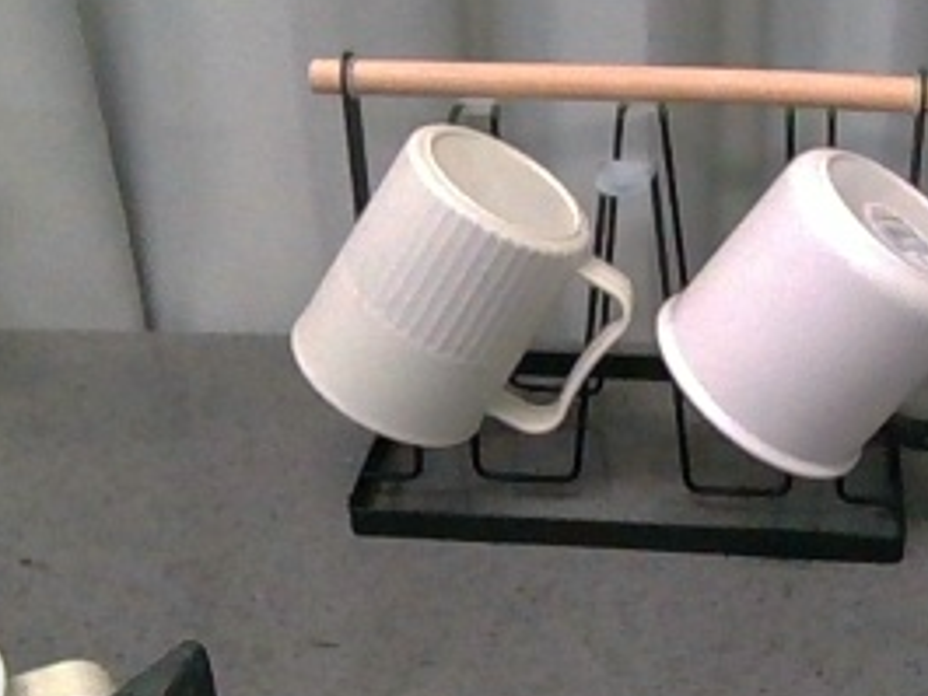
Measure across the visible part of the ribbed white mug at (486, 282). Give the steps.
Real size ≈ 11.6 cm
Opposite edges: (392, 439), (551, 175)
Size in pixels = √((551 - 392)² + (439 - 175)²) = 308 px
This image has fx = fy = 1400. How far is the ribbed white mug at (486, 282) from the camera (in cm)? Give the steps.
Depth = focal length × real size / size in pixels = 1400 × 11.6 / 308 = 52.7 cm
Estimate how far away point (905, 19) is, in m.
0.63
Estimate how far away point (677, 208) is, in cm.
56.4
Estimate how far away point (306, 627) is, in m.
0.52
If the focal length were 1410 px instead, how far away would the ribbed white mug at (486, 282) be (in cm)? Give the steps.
Depth = focal length × real size / size in pixels = 1410 × 11.6 / 308 = 53.1 cm
